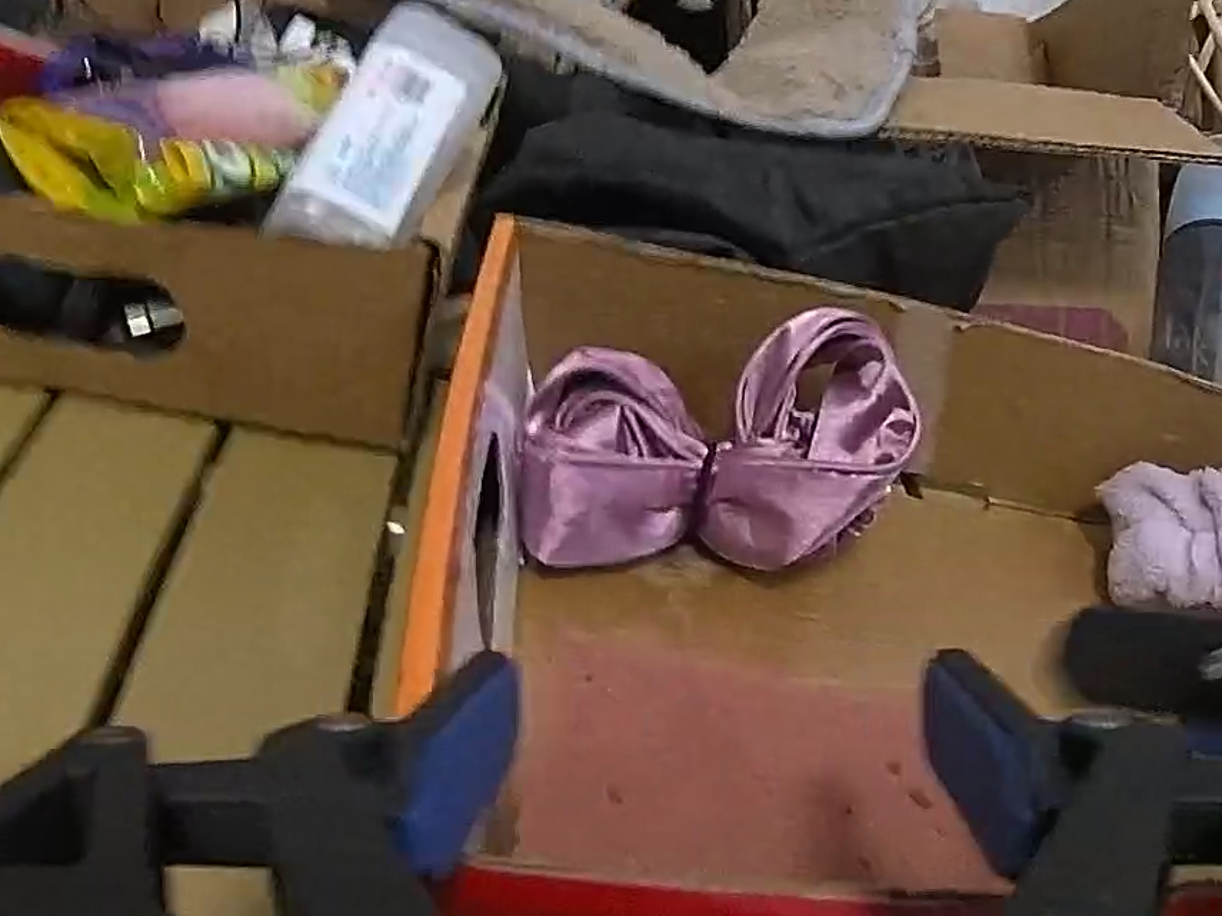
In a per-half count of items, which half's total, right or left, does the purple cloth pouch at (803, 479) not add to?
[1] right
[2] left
[2] left

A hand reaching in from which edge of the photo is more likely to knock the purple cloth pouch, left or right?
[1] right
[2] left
[1] right

